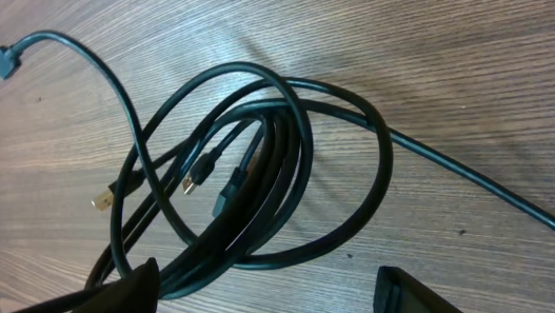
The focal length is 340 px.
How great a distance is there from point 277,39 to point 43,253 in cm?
44.8

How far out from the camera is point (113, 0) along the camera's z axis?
30.7 centimetres

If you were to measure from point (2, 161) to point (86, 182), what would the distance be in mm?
210

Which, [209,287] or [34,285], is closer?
[209,287]

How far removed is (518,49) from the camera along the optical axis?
0.167m

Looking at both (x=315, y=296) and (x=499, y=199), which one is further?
(x=315, y=296)

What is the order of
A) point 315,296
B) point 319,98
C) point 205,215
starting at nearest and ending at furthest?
point 319,98 → point 315,296 → point 205,215

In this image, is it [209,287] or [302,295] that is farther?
[209,287]

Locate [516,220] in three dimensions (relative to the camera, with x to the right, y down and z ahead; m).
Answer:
(0.125, 0.034, 0.179)

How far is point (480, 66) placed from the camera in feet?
0.577

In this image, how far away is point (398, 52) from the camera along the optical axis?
0.637 ft

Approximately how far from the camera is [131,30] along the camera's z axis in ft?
0.988

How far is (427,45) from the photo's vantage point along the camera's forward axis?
187mm

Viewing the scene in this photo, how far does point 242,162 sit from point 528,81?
0.564 ft

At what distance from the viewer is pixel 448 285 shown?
0.660 feet

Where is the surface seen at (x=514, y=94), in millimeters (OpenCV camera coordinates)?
(118, -31, 171)

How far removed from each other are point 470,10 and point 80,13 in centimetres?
34.2

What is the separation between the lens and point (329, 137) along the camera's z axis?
0.224 metres

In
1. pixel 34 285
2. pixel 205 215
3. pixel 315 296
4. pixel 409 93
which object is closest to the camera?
pixel 409 93

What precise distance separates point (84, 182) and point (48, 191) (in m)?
0.086

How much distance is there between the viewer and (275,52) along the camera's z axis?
23.3 cm

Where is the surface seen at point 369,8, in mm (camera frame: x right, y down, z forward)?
(53, -85, 198)

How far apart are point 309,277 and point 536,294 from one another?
0.438 feet
